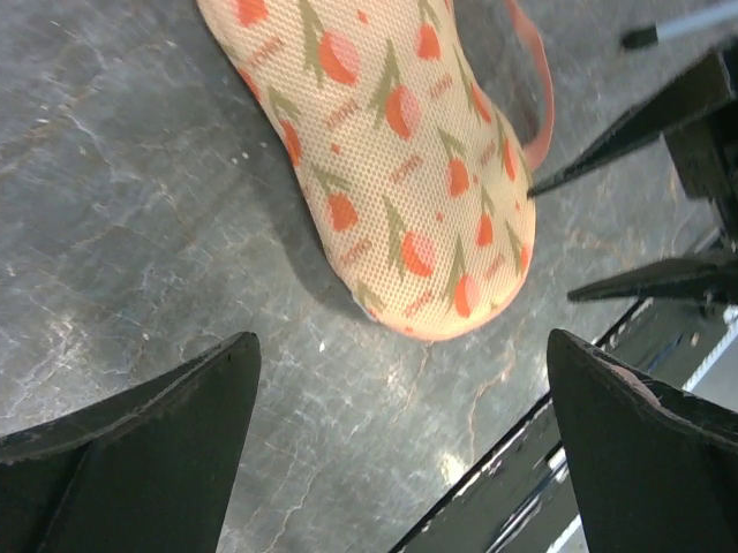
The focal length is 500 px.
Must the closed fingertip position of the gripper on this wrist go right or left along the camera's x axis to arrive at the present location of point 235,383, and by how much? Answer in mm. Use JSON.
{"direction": "left", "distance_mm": 43}

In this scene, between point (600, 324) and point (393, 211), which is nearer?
point (393, 211)

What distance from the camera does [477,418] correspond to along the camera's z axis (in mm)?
397

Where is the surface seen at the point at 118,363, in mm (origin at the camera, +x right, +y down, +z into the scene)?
(-140, 49, 289)

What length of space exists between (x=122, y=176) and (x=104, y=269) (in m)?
0.052

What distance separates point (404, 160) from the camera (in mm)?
289

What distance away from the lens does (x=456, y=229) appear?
0.311 metres

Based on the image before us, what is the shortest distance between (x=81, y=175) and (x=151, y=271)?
0.202 ft

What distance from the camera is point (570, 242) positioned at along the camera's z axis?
1.417 ft

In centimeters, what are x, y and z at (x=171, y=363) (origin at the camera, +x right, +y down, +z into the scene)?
(-11.5, 5.1, 30.1)

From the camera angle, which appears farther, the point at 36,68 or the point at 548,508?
the point at 548,508

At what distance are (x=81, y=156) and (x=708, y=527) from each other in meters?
0.309

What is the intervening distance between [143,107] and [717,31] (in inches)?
22.81

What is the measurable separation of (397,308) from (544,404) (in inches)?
8.22

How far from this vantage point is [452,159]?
30.5 centimetres

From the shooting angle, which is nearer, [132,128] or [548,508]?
[132,128]

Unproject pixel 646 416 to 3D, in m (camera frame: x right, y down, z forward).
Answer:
(0.048, 0.024, 0.083)

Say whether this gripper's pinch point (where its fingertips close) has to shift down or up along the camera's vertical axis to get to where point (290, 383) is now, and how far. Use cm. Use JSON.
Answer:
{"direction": "down", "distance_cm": 5.1}

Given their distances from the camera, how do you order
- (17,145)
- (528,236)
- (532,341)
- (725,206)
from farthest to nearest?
(532,341)
(528,236)
(17,145)
(725,206)

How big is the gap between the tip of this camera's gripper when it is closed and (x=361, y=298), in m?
0.153

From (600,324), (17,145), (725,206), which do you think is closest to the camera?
(725,206)

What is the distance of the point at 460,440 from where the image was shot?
0.391 metres

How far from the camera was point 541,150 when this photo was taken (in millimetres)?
412

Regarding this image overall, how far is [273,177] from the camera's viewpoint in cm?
32.1

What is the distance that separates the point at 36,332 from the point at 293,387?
0.475 feet

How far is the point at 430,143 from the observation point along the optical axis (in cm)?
29.6

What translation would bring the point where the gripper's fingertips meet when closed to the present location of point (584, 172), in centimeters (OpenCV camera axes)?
(9.9, -7.2, 9.6)
